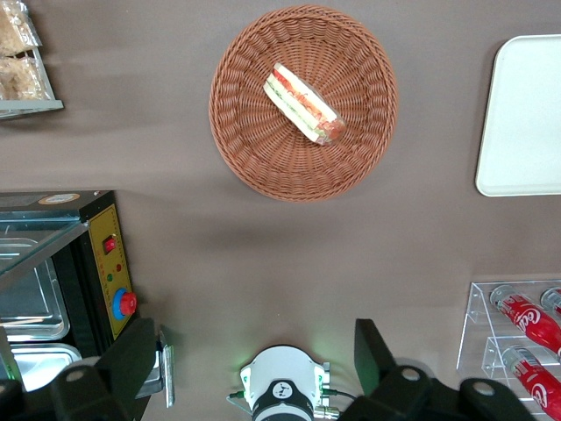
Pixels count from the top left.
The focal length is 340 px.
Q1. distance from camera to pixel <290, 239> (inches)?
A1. Pixel <290, 239> is at a depth of 26.2 in.

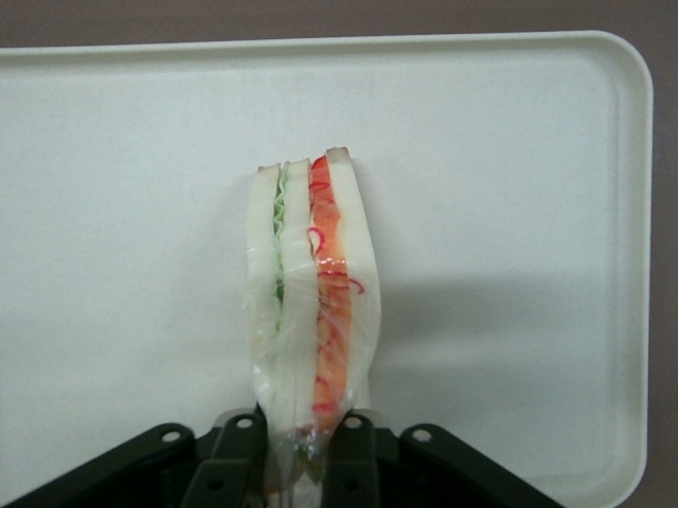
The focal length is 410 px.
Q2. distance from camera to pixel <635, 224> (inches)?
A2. Pixel <635, 224> is at a depth of 9.0 in.

